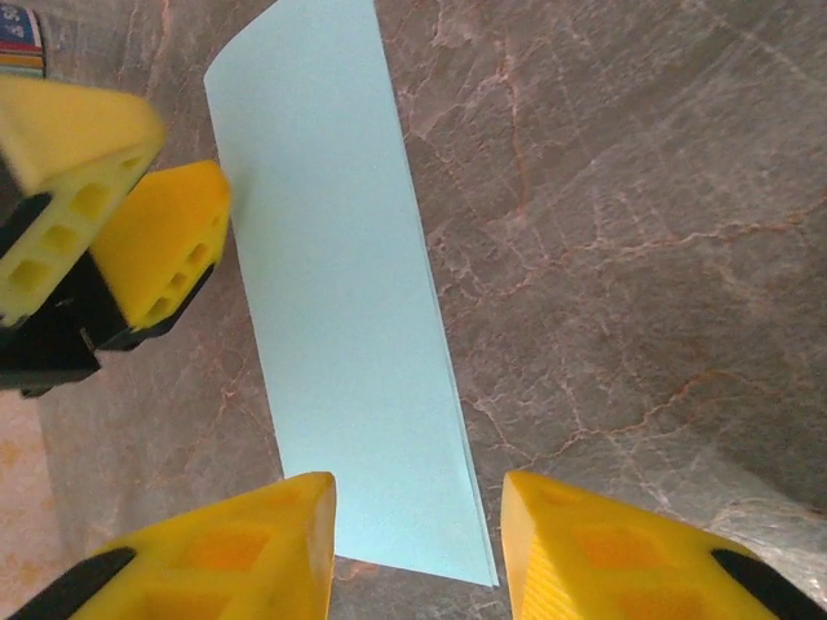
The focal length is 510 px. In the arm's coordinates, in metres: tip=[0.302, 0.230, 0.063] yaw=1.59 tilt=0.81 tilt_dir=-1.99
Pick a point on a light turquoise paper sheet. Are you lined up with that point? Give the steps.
Light turquoise paper sheet: pixel (359, 381)
Spot straight below the gripper: (548, 427)
Error right in the image ≈ -0.070 m
Error up in the image ≈ -0.002 m
Image right, in the arm's axes = (cos(yaw), sin(yaw)) = (cos(1.59), sin(1.59)) = (-0.019, 1.000)
Image up, in the arm's axes = (-sin(yaw), cos(yaw)) = (-1.000, -0.019)
Move = error right * image right + error up * image up = -0.070 * (-0.019, 1.000) + (-0.002) * (-1.000, -0.019) = (0.003, -0.070) m
New position = tip + move = (0.302, 0.230) + (0.003, -0.070) = (0.305, 0.160) m
Distance to move = sqrt(0.003^2 + (-0.070)^2) = 0.070 m
Lined up (within 0.02 m)? 0.070 >= 0.02, so no
